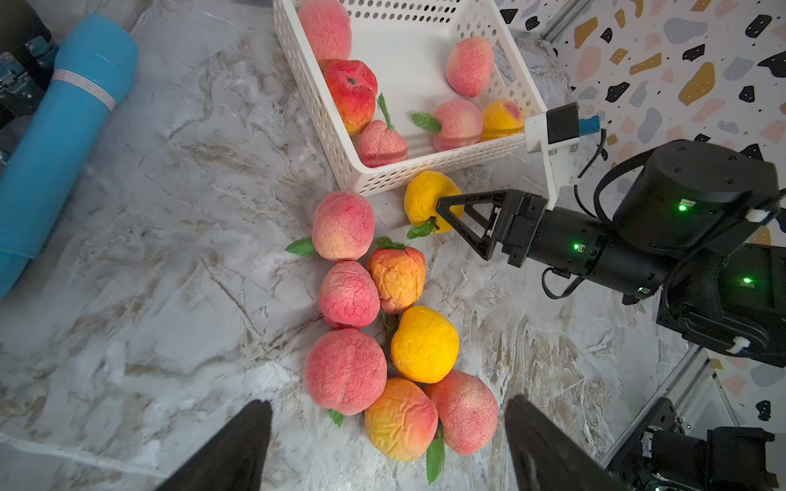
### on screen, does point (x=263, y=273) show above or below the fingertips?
above

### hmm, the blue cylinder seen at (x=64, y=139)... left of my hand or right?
left

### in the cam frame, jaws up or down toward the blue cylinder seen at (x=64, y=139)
up

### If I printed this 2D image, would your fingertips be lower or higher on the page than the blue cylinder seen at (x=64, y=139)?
lower

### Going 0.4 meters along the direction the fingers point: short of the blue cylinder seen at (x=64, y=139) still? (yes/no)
no

